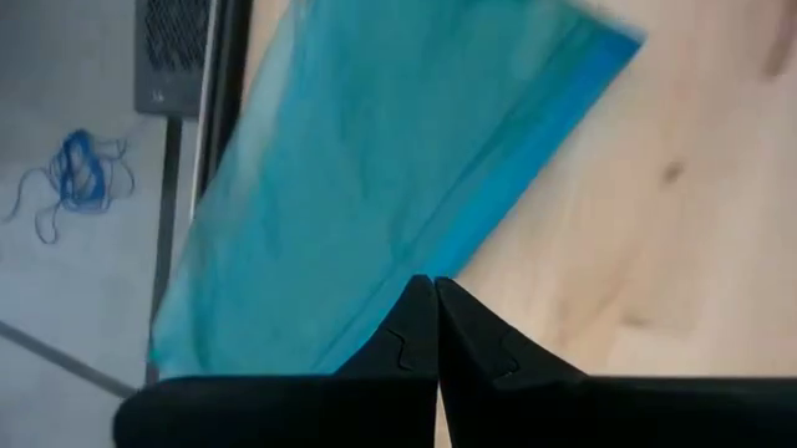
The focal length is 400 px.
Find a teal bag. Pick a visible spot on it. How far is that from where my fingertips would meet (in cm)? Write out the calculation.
Where the fingertips would meet: pixel (439, 298), depth ≈ 11.0 cm
Teal bag: pixel (421, 97), depth ≈ 26.1 cm
Ahead = object depth − fingertip depth = 26.1 − 11.0 = 15.1 cm
Right of the fingertips ≈ 0.3 cm
Down from the fingertips ≈ -10.4 cm
Straight-line distance = √(ahead² + right² + down²) = √(15.1² + 0.3² + (-10.4)²) = 18.3 cm
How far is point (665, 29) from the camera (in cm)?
23.3
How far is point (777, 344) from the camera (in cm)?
22.8
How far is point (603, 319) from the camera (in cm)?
25.9
